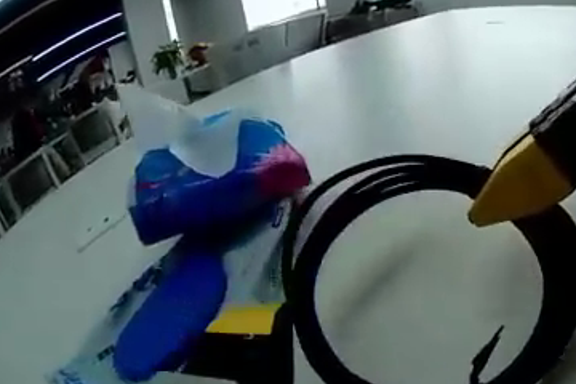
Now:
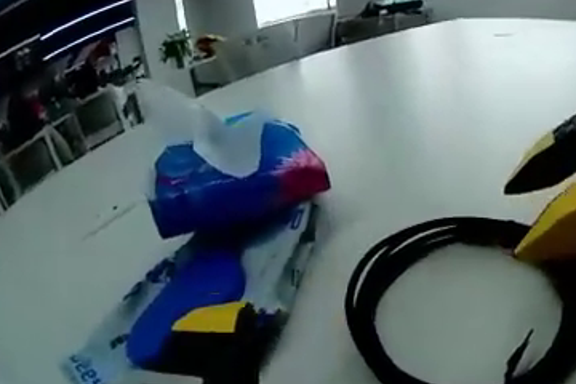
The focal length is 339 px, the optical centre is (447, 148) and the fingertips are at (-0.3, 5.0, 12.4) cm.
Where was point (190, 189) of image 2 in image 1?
[168, 192]
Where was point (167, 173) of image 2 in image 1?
[147, 178]
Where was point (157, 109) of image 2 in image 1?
[136, 115]
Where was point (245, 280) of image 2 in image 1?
[226, 282]
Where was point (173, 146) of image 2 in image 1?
[152, 151]
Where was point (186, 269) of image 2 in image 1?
[171, 275]
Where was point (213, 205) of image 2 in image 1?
[192, 207]
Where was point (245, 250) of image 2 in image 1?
[227, 251]
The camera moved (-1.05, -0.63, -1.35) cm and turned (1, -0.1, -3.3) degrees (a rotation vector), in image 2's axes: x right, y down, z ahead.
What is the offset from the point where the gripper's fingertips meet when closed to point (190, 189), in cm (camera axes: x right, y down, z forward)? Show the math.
Same point in image 1: (168, 192)
Lens distortion: too large to triangulate
Depth: about 17.9 cm
Right of the camera: about -17.3 cm
Down from the camera: about 2.8 cm
Offset = (right, down, depth) - fingertips = (-17.3, 2.8, 17.9) - (-0.3, 5.0, 12.4) = (-17.0, -2.2, 5.5) cm
Between the fingers? no
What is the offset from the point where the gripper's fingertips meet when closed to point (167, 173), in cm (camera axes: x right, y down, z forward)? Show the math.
Same point in image 1: (147, 178)
Lens distortion: too large to triangulate
Depth: about 18.2 cm
Right of the camera: about -20.2 cm
Down from the camera: about 1.8 cm
Offset = (right, down, depth) - fingertips = (-20.2, 1.8, 18.2) - (-0.3, 5.0, 12.4) = (-19.9, -3.2, 5.8) cm
Between the fingers? no
